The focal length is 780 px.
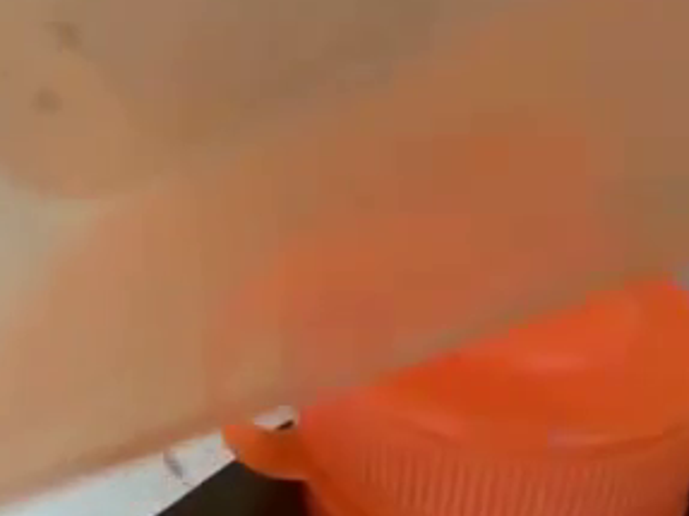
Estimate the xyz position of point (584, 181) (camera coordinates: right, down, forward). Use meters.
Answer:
(0.034, -0.011, 0.108)

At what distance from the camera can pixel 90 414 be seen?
147mm

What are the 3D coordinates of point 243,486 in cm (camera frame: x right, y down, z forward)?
(-1.1, 2.4, 8.2)

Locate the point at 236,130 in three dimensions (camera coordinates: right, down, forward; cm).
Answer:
(-1.6, -1.9, 11.9)

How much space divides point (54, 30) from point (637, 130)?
0.275ft

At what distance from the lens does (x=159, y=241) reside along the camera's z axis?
0.416 feet

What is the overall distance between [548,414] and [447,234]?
0.144 ft

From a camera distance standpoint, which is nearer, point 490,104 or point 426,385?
point 426,385

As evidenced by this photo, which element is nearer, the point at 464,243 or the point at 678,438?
the point at 678,438

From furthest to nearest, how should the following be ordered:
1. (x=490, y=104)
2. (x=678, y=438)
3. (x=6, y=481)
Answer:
(x=6, y=481) → (x=490, y=104) → (x=678, y=438)

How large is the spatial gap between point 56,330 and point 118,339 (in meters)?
0.012

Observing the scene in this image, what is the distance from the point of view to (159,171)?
12.5 cm

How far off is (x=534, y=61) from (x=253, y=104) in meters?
0.041

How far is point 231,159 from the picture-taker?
119mm

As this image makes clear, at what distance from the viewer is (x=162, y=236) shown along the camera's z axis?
4.98 inches

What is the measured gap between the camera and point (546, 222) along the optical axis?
0.112 m

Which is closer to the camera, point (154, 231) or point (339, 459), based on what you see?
point (339, 459)

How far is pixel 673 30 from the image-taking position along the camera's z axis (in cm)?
9.6

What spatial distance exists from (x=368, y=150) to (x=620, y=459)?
0.058 m

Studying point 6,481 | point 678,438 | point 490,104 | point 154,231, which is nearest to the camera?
point 678,438

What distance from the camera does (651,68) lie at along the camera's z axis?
9.9cm

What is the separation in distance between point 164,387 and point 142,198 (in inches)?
1.44

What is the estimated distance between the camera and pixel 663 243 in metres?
0.109
